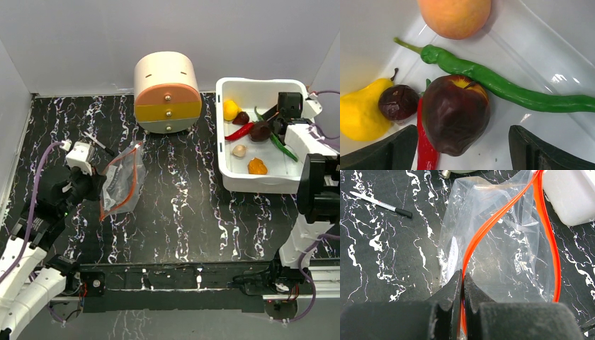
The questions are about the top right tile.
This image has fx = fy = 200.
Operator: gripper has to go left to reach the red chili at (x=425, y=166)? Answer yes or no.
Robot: yes
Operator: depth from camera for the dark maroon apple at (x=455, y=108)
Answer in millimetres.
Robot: 186 millimetres
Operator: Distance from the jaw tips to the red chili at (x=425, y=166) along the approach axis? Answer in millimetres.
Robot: 25 millimetres
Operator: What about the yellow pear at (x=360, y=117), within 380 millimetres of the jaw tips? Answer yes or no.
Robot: yes
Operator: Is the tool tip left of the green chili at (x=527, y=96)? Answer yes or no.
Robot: yes
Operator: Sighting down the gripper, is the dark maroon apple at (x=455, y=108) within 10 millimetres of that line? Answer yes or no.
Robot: no
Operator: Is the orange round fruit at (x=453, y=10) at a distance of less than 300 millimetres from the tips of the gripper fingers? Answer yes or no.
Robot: yes
